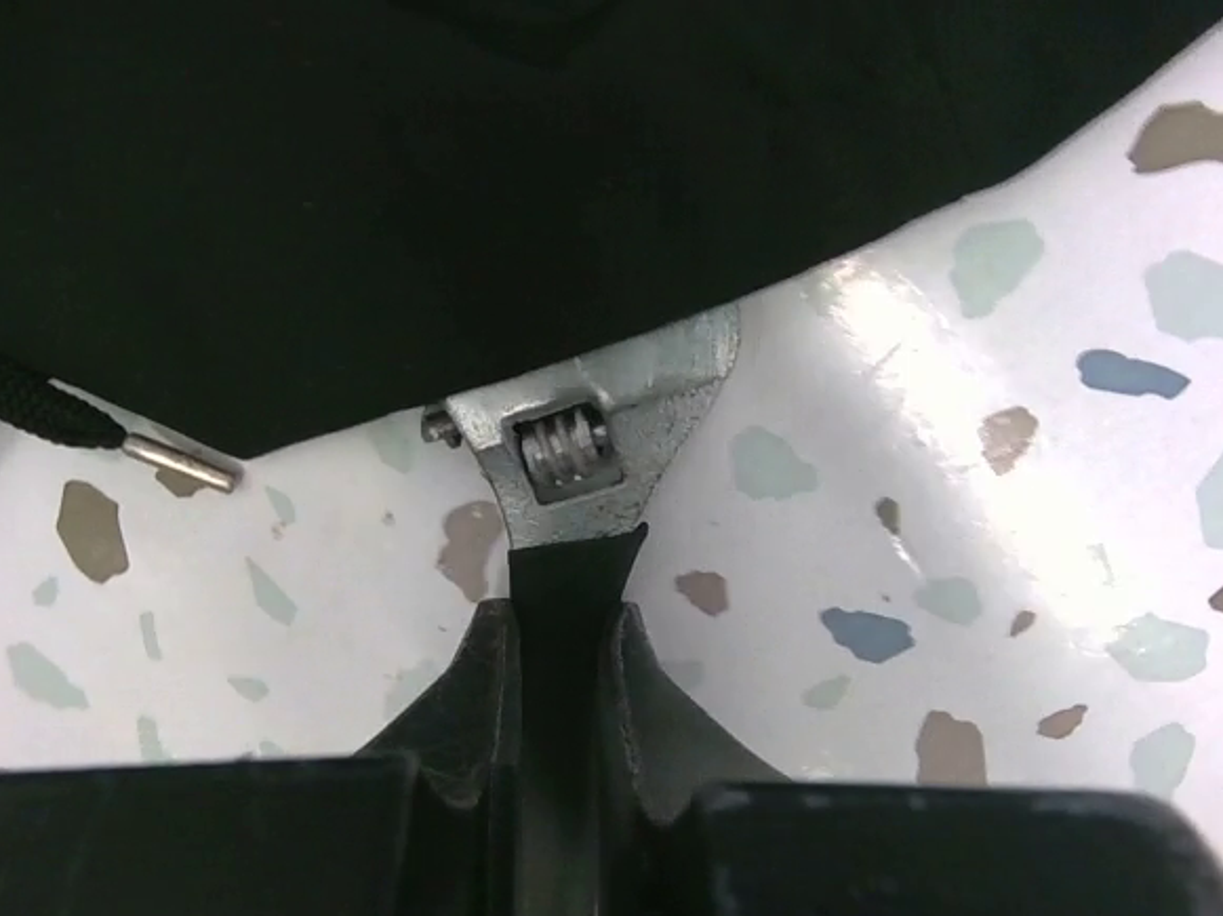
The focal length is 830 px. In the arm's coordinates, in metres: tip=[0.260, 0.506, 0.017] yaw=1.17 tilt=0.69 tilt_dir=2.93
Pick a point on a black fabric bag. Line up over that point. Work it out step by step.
Black fabric bag: pixel (268, 222)
Going straight down, the gripper lands at: (569, 610)
Gap right in the picture: about -0.044 m
Gap up in the picture: about 0.067 m
Picture right, in the arm's axes = (cos(yaw), sin(yaw)) = (cos(1.17), sin(1.17)) = (0.390, 0.921)
Picture up, in the arm's axes = (-sin(yaw), cos(yaw)) = (-0.921, 0.390)
Move = gap right * picture right + gap up * picture up = -0.044 * (0.390, 0.921) + 0.067 * (-0.921, 0.390) = (-0.079, -0.014) m
Target = tip + move = (0.260, 0.506) + (-0.079, -0.014) = (0.181, 0.492) m
Distance to move = sqrt((-0.079)^2 + (-0.014)^2) = 0.080 m
Lined up already (within 0.02 m)? 0.080 >= 0.02, so no
